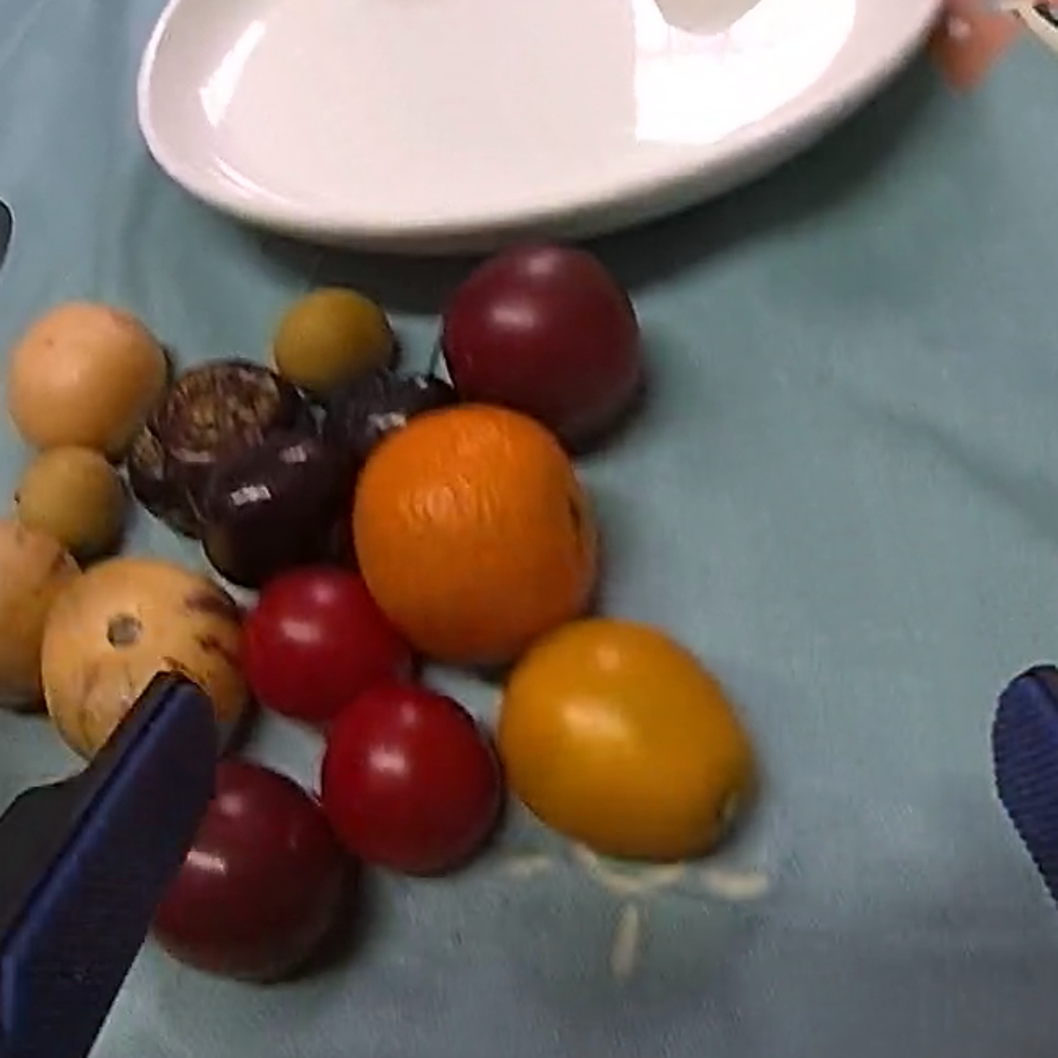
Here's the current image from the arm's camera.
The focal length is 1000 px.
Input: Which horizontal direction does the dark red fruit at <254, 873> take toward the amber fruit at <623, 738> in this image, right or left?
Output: Right
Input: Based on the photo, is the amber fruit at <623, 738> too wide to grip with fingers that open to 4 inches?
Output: Nope
